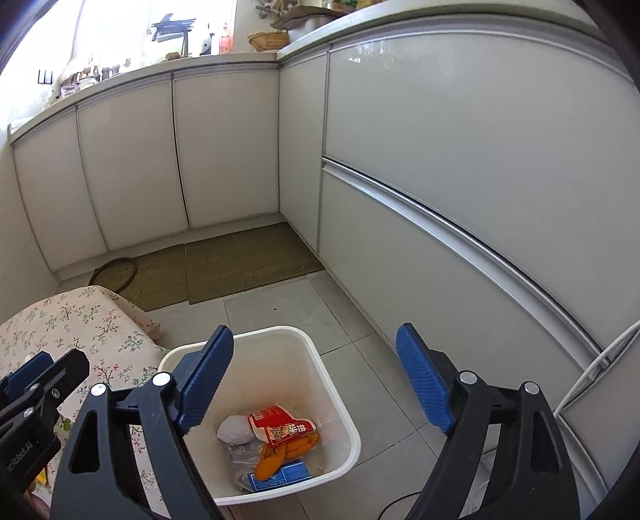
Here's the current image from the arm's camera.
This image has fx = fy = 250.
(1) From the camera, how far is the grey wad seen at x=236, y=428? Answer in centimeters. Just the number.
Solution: 38.3
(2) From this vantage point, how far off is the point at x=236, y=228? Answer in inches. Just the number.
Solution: 41.1
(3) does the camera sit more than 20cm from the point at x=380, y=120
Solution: yes
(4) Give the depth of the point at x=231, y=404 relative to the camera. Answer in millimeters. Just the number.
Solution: 388
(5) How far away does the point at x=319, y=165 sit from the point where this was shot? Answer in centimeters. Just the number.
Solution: 64.4
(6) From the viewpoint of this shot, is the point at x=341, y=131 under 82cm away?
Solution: yes
